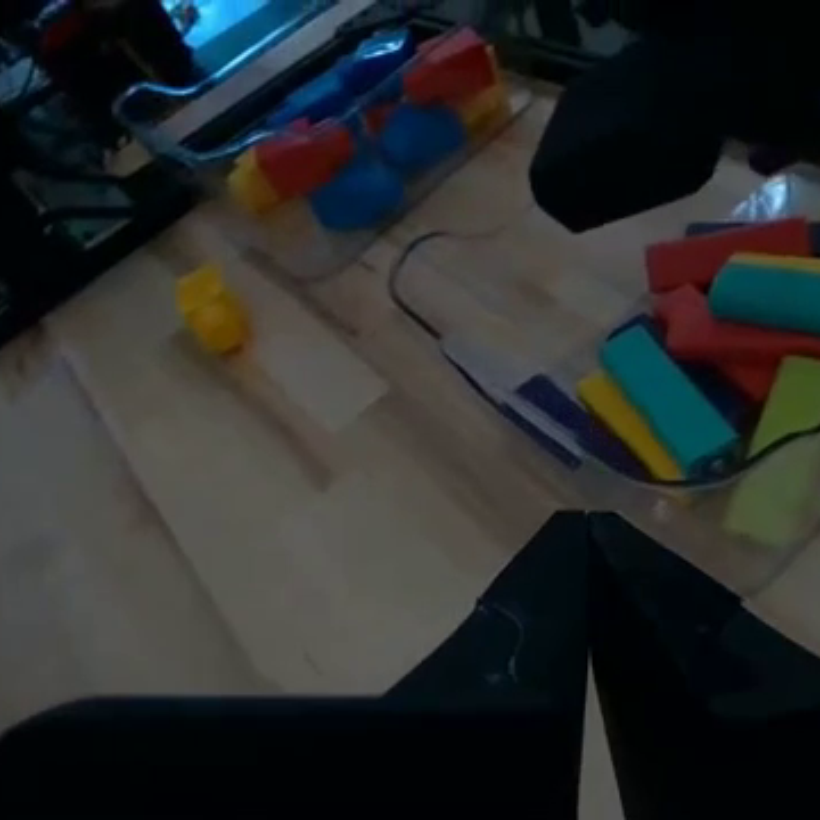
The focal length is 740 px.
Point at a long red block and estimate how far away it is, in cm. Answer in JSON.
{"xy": [449, 71], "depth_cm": 48.9}
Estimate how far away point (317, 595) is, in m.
0.334
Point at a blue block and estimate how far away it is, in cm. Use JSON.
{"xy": [698, 436], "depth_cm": 28.7}
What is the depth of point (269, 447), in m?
0.401
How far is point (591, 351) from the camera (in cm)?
37.4
